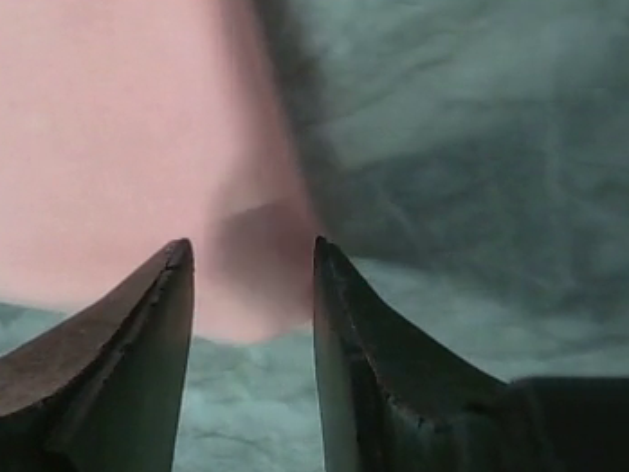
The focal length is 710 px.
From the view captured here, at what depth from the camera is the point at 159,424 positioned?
0.12 metres

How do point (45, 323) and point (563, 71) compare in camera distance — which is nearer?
point (563, 71)

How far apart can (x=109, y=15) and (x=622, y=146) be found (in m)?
0.10

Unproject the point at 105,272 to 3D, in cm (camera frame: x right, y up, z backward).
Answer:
(-5.5, -1.0, -18.5)

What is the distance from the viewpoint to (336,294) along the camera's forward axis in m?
0.12

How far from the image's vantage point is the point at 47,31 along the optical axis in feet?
0.49

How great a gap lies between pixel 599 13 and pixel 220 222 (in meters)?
0.09

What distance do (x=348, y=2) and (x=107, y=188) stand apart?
7.6 centimetres

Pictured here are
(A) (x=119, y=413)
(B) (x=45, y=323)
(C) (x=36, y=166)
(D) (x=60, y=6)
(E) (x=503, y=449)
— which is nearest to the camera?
(E) (x=503, y=449)

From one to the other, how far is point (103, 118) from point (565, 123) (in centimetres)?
9.7

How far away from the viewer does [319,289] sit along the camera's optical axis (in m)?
0.14

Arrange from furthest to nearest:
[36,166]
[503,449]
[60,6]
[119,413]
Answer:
[36,166] → [60,6] → [119,413] → [503,449]

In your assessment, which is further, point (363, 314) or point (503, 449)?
point (363, 314)

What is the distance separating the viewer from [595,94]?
11.6 centimetres

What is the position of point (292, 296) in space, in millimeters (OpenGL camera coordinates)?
(-5, -13, -163)

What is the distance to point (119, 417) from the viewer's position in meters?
0.09

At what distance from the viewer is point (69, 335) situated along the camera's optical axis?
0.10 metres

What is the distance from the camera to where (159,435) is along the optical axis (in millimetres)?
119

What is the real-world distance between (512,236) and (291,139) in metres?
0.05

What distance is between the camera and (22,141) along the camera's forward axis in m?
0.17

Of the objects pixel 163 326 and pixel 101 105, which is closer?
pixel 163 326

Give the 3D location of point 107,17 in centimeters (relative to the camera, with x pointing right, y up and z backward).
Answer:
(-4.3, 4.5, -14.0)

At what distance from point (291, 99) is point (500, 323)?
62 mm
